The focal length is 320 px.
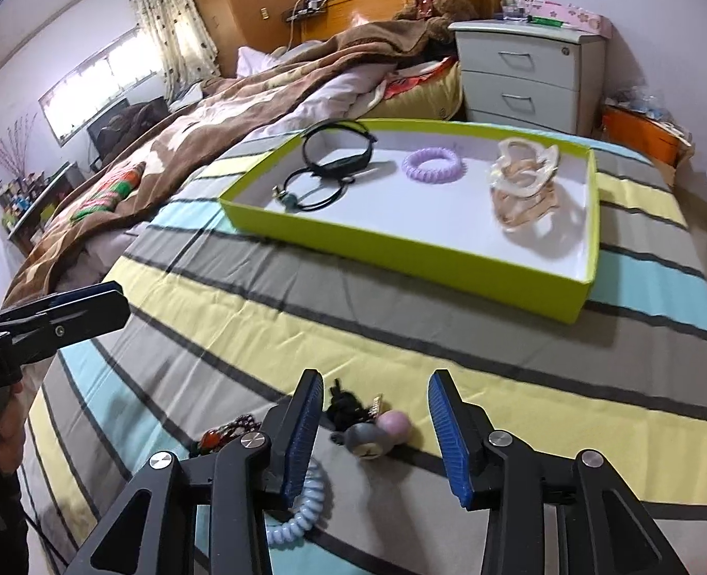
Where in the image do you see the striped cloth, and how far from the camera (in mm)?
[283, 314], 192 mm

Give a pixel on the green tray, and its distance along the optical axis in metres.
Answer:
[417,258], 0.163 metres

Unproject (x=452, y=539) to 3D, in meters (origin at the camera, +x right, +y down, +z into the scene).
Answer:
(0.037, 0.099, 0.092)

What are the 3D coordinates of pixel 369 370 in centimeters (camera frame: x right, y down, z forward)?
(0.8, 4.1, 15.2)

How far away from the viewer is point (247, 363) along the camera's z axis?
0.575ft

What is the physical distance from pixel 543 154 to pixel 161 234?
0.392 metres

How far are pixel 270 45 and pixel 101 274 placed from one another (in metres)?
1.928

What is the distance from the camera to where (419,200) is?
0.225m

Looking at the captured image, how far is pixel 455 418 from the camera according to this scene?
8.5 cm

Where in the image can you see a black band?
(337, 152)

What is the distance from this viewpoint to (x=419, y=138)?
0.873 feet

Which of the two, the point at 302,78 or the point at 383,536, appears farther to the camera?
the point at 302,78

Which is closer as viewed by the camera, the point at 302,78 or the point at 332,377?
the point at 332,377

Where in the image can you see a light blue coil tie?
(301, 513)

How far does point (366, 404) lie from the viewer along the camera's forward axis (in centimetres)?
14.1

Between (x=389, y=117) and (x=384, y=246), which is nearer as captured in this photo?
(x=384, y=246)

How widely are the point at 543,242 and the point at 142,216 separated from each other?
2.260 feet

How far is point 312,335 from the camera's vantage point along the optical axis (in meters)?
0.176

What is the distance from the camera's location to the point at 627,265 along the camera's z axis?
0.142 meters

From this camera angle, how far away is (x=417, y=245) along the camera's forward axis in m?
0.155

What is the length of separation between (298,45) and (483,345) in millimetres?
2368

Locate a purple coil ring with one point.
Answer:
(433, 166)
